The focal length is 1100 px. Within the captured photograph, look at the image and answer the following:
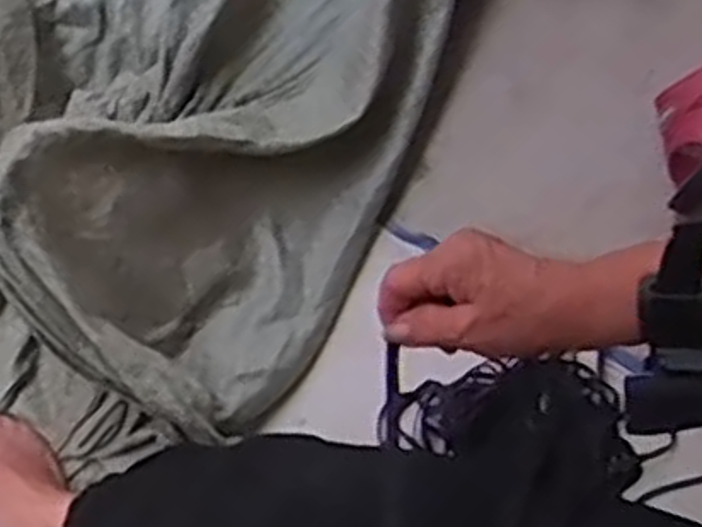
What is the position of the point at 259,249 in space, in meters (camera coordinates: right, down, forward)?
(-0.088, -0.013, 1.062)

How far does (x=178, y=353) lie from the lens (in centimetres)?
102.1

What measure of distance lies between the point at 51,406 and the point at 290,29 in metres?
0.439

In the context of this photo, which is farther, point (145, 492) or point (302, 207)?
point (302, 207)

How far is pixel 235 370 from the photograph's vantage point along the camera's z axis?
1.009 m

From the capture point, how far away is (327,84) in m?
1.094

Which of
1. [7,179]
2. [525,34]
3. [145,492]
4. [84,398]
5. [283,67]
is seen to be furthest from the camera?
[525,34]

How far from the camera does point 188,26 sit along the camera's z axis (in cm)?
106.4

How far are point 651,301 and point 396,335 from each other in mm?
141

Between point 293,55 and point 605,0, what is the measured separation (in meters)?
0.402

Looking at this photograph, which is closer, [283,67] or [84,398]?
[84,398]

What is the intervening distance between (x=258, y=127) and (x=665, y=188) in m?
0.419

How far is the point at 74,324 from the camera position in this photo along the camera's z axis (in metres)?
0.910

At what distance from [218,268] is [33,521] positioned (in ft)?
0.922

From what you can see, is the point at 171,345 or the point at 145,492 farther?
the point at 171,345

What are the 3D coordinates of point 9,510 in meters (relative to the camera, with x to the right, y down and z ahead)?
(-0.283, 0.205, 0.924)

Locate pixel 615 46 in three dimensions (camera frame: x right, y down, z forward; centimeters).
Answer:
(31.6, -25.8, 129.0)

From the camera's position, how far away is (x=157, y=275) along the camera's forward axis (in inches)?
39.49

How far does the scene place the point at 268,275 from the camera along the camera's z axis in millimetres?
1061

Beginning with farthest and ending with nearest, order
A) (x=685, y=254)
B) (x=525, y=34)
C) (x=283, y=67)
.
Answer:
(x=525, y=34), (x=283, y=67), (x=685, y=254)

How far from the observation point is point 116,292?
98.4 centimetres

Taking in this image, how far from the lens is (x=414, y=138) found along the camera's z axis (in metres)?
1.145

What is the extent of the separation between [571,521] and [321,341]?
1.588ft
